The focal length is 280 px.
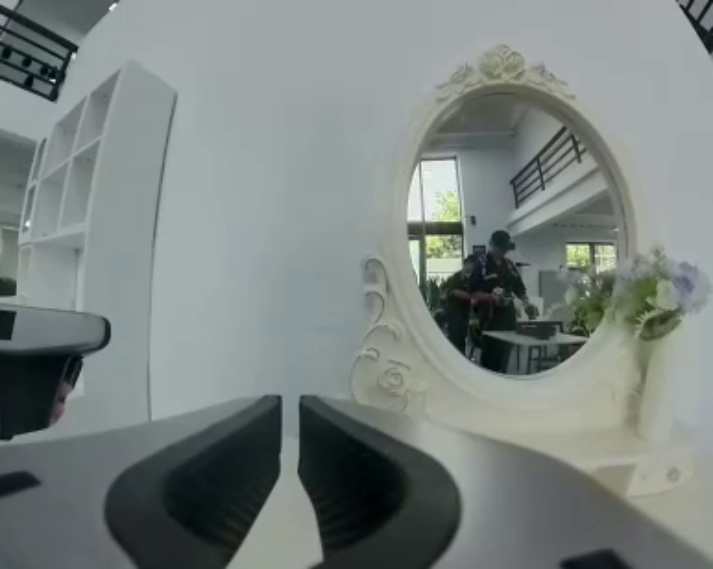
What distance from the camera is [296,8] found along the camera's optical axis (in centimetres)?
68.8

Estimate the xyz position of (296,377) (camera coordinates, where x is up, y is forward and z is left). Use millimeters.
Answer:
(-232, 664, 141)

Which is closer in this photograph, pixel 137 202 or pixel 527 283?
pixel 527 283

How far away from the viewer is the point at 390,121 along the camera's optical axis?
61.1 centimetres

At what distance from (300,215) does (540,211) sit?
53.8 centimetres

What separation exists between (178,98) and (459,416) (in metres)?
1.368

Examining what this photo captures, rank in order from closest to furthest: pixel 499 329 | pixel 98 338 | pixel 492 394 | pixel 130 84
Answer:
pixel 98 338
pixel 492 394
pixel 499 329
pixel 130 84

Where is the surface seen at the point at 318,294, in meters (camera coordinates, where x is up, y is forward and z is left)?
(-0.025, 0.653, 0.087)

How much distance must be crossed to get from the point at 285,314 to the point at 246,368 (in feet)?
0.636

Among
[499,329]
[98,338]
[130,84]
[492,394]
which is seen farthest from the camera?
[130,84]

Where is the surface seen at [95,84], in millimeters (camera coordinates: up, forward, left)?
(1426, 1116, 1767)

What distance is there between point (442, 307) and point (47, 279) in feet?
5.406

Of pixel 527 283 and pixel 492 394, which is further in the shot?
pixel 527 283

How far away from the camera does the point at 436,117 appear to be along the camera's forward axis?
1.715ft

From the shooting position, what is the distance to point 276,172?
27.09 inches

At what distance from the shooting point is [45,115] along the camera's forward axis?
1.363m

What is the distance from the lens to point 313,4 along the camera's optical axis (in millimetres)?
673

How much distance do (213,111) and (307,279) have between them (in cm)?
69.4

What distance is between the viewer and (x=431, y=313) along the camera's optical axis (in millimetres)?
530

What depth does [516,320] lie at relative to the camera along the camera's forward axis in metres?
0.546

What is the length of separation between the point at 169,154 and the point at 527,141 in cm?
111.9

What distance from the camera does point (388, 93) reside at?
0.612m

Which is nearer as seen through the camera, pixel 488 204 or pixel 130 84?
pixel 488 204
